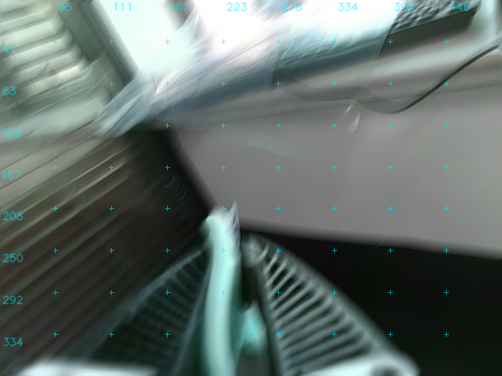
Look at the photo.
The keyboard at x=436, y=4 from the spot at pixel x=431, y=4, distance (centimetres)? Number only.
1.9
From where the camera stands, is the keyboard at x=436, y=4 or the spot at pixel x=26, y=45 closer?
keyboard at x=436, y=4
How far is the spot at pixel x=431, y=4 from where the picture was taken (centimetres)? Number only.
43.9
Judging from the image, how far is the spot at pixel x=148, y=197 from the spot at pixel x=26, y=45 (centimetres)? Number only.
29.8
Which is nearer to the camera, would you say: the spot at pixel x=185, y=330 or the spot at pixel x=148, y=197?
spot at pixel x=185, y=330
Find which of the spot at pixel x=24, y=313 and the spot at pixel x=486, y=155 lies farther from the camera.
spot at pixel x=24, y=313
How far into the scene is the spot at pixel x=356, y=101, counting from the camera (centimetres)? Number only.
47.1
